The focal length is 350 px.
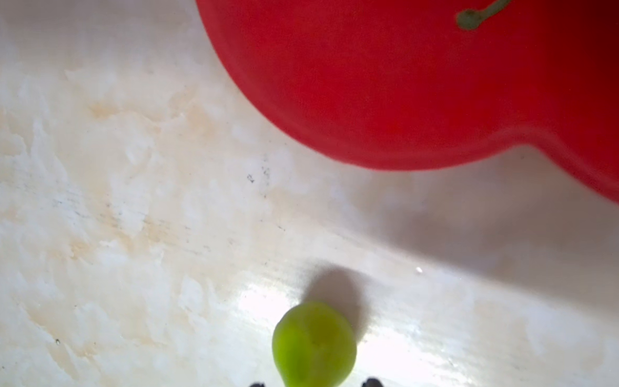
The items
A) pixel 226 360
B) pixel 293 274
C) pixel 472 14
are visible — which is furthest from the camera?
pixel 226 360

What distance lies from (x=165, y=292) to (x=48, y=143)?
96 mm

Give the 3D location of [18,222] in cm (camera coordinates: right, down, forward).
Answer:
(-16.8, 1.6, 20.6)

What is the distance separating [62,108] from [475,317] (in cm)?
20.6

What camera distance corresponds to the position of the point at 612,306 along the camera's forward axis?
10.8 centimetres

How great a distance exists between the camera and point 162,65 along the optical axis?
0.153 metres

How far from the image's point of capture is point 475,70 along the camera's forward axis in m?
0.080

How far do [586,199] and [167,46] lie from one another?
16.2 cm

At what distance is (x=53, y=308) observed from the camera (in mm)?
208

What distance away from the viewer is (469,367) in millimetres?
126

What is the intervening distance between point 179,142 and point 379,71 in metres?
0.103

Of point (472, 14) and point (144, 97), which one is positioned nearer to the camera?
point (472, 14)

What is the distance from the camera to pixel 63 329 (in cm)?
20.8

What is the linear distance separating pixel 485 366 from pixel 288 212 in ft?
0.293

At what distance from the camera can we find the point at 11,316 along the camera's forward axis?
22.4 centimetres

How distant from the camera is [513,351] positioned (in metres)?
0.120

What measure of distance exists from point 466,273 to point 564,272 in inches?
1.13

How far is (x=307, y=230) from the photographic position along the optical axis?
141 mm

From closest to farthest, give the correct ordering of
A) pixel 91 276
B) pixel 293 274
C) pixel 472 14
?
pixel 472 14, pixel 293 274, pixel 91 276

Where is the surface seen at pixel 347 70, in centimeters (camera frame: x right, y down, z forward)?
(0.9, -2.7, 8.5)

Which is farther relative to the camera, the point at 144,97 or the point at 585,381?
the point at 144,97

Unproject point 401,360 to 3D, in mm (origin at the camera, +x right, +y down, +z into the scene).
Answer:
(36, 60, 135)

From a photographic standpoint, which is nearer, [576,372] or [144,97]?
[576,372]
